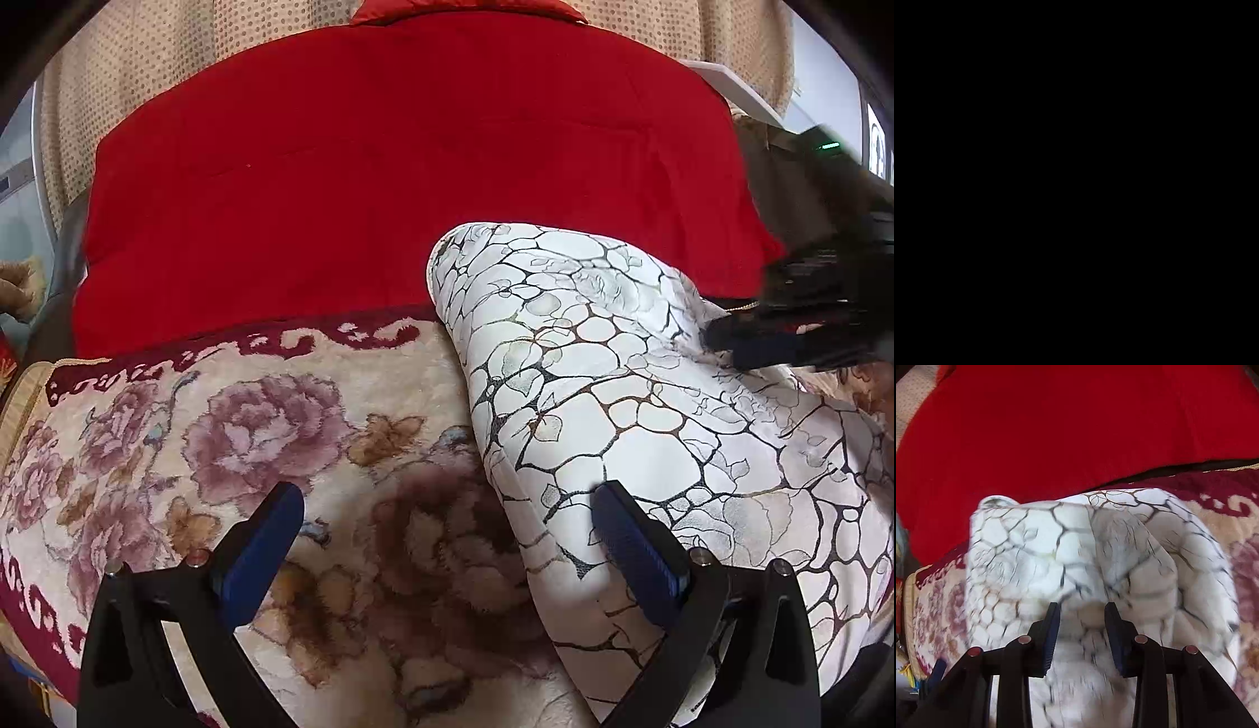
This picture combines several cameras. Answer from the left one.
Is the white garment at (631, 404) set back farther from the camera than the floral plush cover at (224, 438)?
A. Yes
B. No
B.
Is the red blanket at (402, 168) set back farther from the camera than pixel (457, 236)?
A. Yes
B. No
A.
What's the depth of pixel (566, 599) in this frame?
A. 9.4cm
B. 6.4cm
A.
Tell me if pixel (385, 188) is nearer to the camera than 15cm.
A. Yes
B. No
B.
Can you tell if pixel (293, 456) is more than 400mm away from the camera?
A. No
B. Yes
A.
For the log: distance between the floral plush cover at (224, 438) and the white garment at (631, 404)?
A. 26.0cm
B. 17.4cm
A.
